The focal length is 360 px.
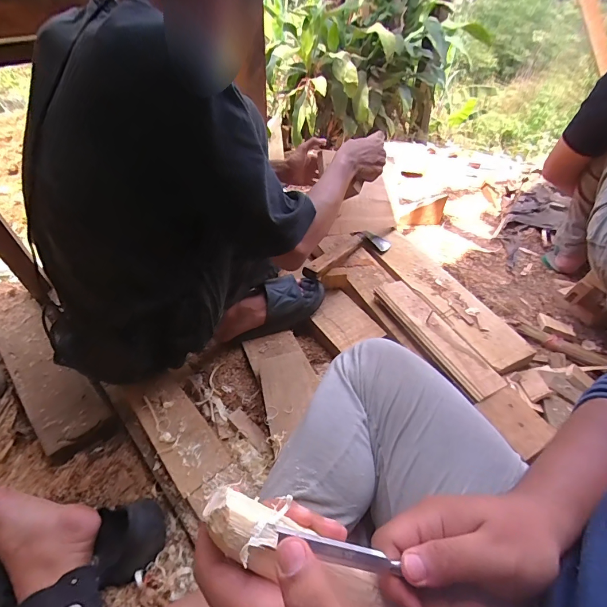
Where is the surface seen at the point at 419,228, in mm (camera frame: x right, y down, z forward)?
(368, -240, 1158)

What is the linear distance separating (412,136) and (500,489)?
6.927ft

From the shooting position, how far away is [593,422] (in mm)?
343

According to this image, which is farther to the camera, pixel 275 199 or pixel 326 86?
pixel 326 86

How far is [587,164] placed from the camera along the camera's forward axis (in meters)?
0.90

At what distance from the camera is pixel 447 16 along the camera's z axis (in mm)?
2056

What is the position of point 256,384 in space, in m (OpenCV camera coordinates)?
(-0.102, 0.174, 0.786)

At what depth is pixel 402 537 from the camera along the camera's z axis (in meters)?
0.26

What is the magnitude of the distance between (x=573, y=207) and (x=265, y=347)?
0.89 m

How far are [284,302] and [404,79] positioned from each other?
1637 millimetres

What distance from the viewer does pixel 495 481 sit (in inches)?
18.52

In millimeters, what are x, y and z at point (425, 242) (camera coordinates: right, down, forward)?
(370, -185, 1103)

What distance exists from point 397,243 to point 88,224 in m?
0.77

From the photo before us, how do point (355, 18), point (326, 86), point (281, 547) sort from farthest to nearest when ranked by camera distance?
point (355, 18), point (326, 86), point (281, 547)

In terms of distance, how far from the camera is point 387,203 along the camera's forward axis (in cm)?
104.9

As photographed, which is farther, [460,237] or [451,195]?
[451,195]

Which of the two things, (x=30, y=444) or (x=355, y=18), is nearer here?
(x=30, y=444)

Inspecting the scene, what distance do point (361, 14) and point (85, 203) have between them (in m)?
2.02

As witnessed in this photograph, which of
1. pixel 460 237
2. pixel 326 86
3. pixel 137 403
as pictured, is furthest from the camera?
pixel 326 86

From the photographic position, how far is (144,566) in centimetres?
55.8

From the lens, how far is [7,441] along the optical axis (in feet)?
2.44

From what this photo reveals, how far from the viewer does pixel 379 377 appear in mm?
562

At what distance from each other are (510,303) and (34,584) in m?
1.09
